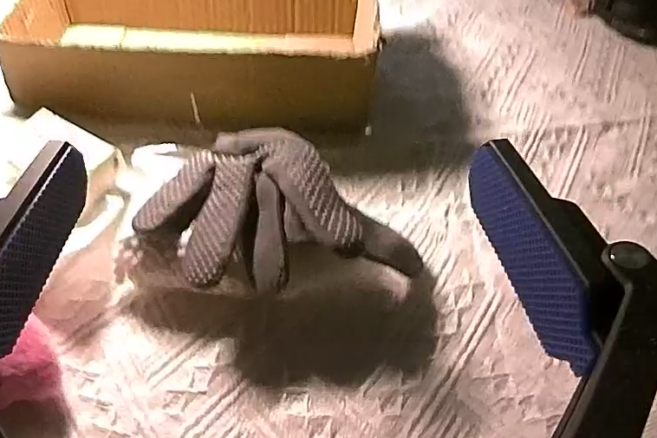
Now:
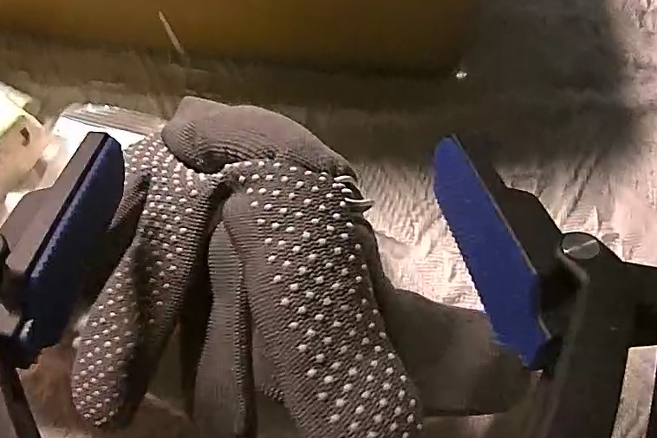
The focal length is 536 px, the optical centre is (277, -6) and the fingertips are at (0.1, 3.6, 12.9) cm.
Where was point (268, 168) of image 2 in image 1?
[282, 147]
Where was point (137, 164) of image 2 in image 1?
[204, 161]
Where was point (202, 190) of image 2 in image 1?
[247, 165]
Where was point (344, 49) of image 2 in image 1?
[299, 115]
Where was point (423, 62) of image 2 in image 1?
[344, 121]
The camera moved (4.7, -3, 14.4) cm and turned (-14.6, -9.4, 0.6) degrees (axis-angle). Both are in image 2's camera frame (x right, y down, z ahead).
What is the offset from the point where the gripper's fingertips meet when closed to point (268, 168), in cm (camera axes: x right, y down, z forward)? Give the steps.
Same point in image 1: (282, 147)
Lens distortion: small
Without the rotation = (282, 147) rotated by (14.6, 9.4, -0.6) degrees = (370, 7)
Shift in y = 7 - 168 = -161 px
Pixels from centre = 7 - (-6) = 13 px
Depth = (focal length * move down - pixels from centre * move ahead) / shift = (536 * (-3) - 13 * 14.4) / (-161) = (-1608 - 187.2) / (-161) = -1795.2 / (-161) = 11.2 cm
Right of the camera: about -0.2 cm
Down from the camera: about 3.8 cm
Offset = (right, down, depth) - fingertips = (-0.2, 3.8, 11.2) - (0.1, 3.6, 12.9) = (-0.3, 0.2, -1.7) cm
Is that point where the fingertips would close? yes
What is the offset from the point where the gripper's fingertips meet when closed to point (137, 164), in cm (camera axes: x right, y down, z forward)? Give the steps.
Same point in image 1: (204, 161)
Lens distortion: significant, but it mostly cancels in the depth
Without the rotation = (204, 161) rotated by (14.6, 9.4, -0.6) degrees = (295, 19)
Shift in x = 295 - 137 = 158 px
Pixels from centre = 295 - 277 = 18 px
Depth = (focal length * move right - pixels from centre * move ahead) / shift = (536 * 4.7 - 18 * 14.4) / 158 = (2519.2 - 259.2) / 158 = 2260 / 158 = 14.3 cm
Right of the camera: about -4.0 cm
Down from the camera: about 4.8 cm
Offset = (right, down, depth) - fingertips = (-4.0, 4.8, 14.3) - (0.1, 3.6, 12.9) = (-4.1, 1.2, 1.4) cm
Is that point where the fingertips would close? maybe
